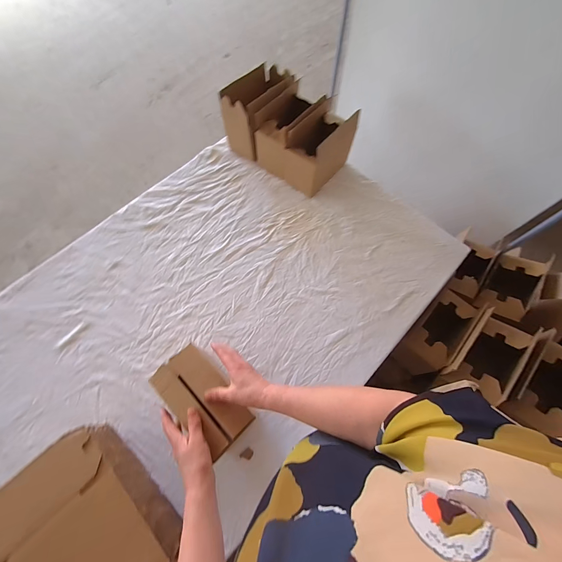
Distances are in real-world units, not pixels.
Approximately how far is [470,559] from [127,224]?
36.50 inches

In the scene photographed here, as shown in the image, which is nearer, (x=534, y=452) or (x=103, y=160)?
(x=534, y=452)

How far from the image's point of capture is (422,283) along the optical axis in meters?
0.769

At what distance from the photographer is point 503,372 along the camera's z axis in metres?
0.714

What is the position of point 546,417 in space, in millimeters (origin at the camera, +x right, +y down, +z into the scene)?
(593, 304, 630)

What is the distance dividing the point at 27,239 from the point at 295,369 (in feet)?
5.909

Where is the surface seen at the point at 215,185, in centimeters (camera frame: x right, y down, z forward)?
(-20.6, -30.1, 89.1)

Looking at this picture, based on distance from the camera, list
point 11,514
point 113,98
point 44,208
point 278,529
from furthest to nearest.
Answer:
point 113,98, point 44,208, point 11,514, point 278,529

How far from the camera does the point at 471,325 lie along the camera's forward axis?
0.762 m

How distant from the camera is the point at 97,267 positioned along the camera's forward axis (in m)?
0.773

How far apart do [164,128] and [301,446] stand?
2098mm

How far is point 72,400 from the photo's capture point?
65.3cm

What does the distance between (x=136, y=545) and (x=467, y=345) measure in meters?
0.787

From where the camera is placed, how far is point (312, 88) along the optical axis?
2067mm

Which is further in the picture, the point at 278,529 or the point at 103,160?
the point at 103,160

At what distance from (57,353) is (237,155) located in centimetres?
74.6

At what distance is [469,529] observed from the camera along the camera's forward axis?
0.167m

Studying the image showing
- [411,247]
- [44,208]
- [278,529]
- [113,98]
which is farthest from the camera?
[113,98]

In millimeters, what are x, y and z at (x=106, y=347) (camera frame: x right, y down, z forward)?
(-432, 164, 696)

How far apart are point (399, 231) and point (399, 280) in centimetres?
16.1

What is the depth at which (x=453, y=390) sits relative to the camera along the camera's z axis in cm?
32.2

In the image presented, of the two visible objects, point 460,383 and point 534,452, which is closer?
point 534,452

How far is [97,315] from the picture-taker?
0.730 meters
